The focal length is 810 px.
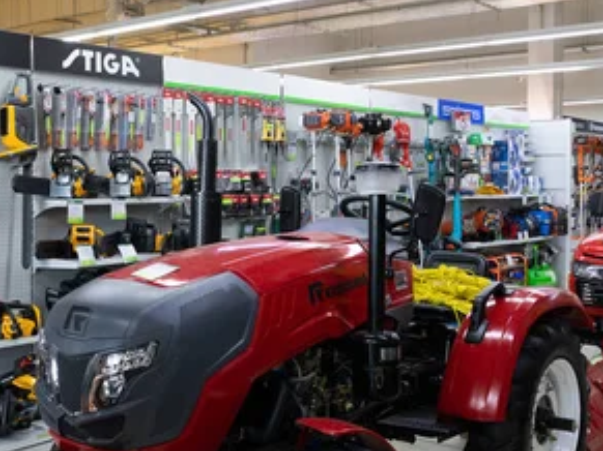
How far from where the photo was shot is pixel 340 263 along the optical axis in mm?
2643

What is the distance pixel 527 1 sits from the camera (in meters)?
10.3

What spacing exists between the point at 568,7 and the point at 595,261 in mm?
8860

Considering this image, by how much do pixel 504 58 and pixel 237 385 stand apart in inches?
501

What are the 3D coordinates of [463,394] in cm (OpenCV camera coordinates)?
(57, 60, 295)

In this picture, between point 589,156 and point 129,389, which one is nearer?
point 129,389

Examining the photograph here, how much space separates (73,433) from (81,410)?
73mm

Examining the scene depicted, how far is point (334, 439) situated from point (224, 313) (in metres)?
0.49

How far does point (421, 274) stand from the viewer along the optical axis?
370 centimetres

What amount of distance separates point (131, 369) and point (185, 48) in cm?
1290

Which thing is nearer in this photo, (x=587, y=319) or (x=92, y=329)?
(x=92, y=329)

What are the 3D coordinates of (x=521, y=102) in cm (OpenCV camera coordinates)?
(389, -220, 1458)

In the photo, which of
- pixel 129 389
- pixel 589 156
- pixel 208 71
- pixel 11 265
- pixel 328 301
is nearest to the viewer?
pixel 129 389

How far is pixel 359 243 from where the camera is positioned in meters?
2.86

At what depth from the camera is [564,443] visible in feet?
11.6

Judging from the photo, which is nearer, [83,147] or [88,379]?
[88,379]

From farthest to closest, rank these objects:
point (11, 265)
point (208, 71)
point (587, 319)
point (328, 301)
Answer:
point (208, 71)
point (11, 265)
point (587, 319)
point (328, 301)

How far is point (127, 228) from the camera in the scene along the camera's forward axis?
505 centimetres

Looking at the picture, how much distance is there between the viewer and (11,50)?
452cm

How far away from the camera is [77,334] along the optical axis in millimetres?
2184

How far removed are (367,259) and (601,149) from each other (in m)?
9.51

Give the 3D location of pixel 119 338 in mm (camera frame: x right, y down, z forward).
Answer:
(-477, 294, 2106)

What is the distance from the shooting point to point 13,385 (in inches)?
161
